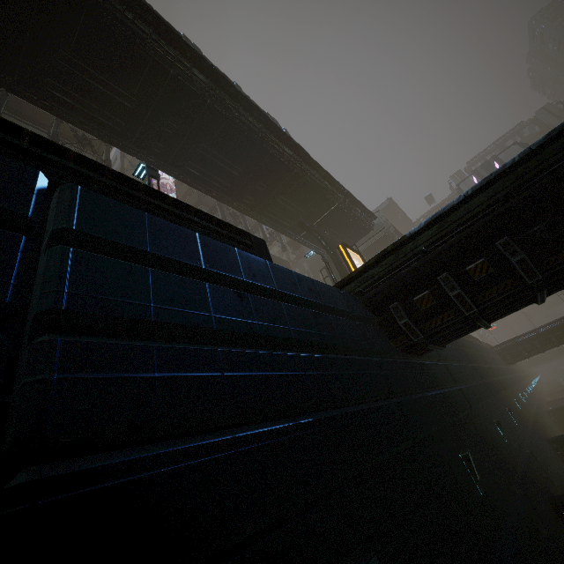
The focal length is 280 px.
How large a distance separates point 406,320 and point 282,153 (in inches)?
518

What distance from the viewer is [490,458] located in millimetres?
8719

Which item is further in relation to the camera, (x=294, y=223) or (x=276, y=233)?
(x=276, y=233)

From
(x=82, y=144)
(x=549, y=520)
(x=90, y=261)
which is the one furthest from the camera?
(x=82, y=144)

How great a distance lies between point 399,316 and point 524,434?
15.2 metres

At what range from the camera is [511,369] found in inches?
1234

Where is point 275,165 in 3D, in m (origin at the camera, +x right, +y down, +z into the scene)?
(-0.40, -6.98, 16.86)

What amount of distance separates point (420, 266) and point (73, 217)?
6.88 meters

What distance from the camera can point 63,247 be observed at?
2623mm

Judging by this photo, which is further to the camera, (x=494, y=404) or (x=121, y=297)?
(x=494, y=404)

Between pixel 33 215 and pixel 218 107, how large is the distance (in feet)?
43.6

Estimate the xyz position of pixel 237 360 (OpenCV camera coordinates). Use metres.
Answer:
(-0.53, 0.94, 3.35)

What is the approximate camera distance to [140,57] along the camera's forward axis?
11109 mm

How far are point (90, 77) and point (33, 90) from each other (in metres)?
2.18

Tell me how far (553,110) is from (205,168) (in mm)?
63517

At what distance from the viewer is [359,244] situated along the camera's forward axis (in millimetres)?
25922

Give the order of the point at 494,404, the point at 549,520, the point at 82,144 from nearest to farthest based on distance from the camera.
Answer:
the point at 549,520
the point at 494,404
the point at 82,144

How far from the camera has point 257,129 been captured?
1512 centimetres

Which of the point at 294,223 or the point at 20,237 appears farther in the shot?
the point at 294,223

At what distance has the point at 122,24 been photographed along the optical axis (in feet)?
33.5

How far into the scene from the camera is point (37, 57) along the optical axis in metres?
10.3

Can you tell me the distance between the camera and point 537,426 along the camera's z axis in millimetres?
19047

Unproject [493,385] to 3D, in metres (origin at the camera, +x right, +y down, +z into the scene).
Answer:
(12.07, 5.90, 16.06)
